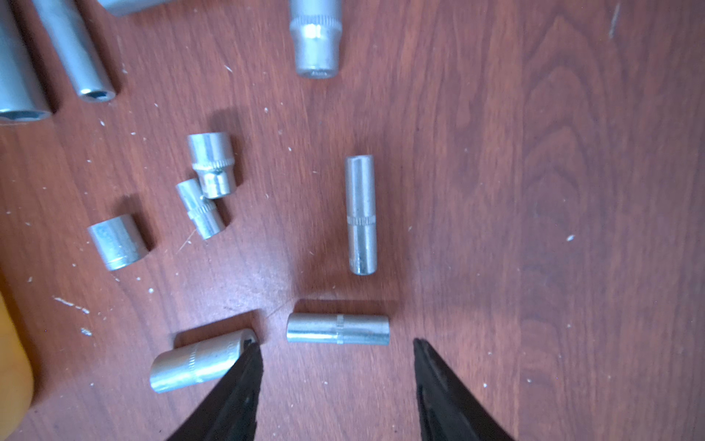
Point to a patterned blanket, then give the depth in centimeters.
No patterned blanket visible
